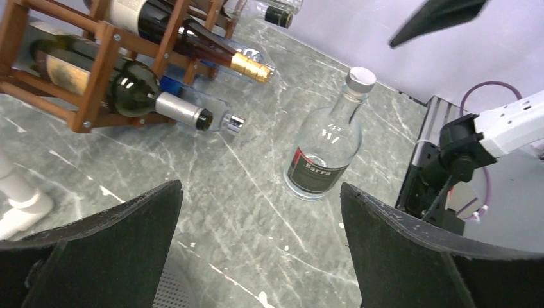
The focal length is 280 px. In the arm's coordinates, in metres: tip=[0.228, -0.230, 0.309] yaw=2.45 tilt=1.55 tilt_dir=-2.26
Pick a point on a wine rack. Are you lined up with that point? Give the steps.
Wine rack: at (21, 85)
Where the gripper would land if lowered straight down: (232, 297)
Gap right in the picture ≈ -0.280 m
Gap up in the picture ≈ 0.188 m
Picture right, in the arm's axes = (cos(yaw), sin(yaw)) = (cos(2.45), sin(2.45)) = (-0.770, 0.638)
Picture up, in the arm's axes = (-sin(yaw), cos(yaw)) = (-0.638, -0.770)
Move = gap right × picture right + gap up × picture up = -0.280 × (-0.770, 0.638) + 0.188 × (-0.638, -0.770) = (0.096, -0.323) m
Goal = tip + move = (0.228, -0.230) + (0.096, -0.323) = (0.324, -0.553) m
Length of the move = √(0.096² + (-0.323)²) = 0.337 m
Lined up (within 0.02 m)? 0.337 ≥ 0.02, so no
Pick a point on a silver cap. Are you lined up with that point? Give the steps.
Silver cap: at (361, 77)
Where the gripper would land if lowered straight down: (232, 297)
Gap right in the picture ≈ 0.115 m
Gap up in the picture ≈ 0.186 m
Picture right, in the arm's axes = (cos(yaw), sin(yaw)) = (cos(2.45), sin(2.45)) = (-0.770, 0.638)
Picture up, in the arm's axes = (-sin(yaw), cos(yaw)) = (-0.638, -0.770)
Move = gap right × picture right + gap up × picture up = 0.115 × (-0.770, 0.638) + 0.186 × (-0.638, -0.770) = (-0.207, -0.070) m
Goal = tip + move = (0.228, -0.230) + (-0.207, -0.070) = (0.021, -0.300) m
Length of the move = √((-0.207)² + (-0.070)²) = 0.219 m
Lined up (within 0.02 m)? 0.219 ≥ 0.02, so no
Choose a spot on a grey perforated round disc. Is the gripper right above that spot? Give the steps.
Grey perforated round disc: at (174, 296)
Where the gripper would land if lowered straight down: (232, 297)
Gap right in the picture ≈ -0.066 m
Gap up in the picture ≈ -0.014 m
Picture right, in the arm's axes = (cos(yaw), sin(yaw)) = (cos(2.45), sin(2.45)) = (-0.770, 0.638)
Picture up, in the arm's axes = (-sin(yaw), cos(yaw)) = (-0.638, -0.770)
Move = gap right × picture right + gap up × picture up = -0.066 × (-0.770, 0.638) + (-0.014) × (-0.638, -0.770) = (0.060, -0.031) m
Goal = tip + move = (0.228, -0.230) + (0.060, -0.031) = (0.288, -0.261) m
Length of the move = √(0.060² + (-0.031)²) = 0.068 m
Lined up (within 0.02 m)? 0.068 ≥ 0.02, so no
